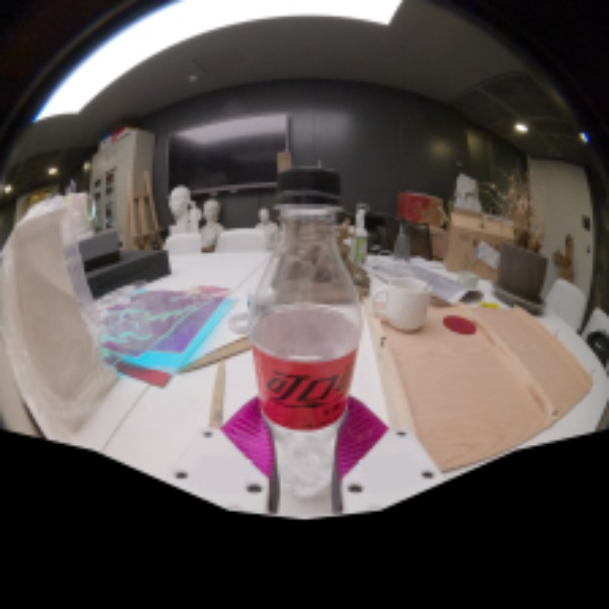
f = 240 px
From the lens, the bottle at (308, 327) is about 8 centimetres away.
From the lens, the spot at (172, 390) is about 28 centimetres away.
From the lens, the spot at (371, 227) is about 230 centimetres away.
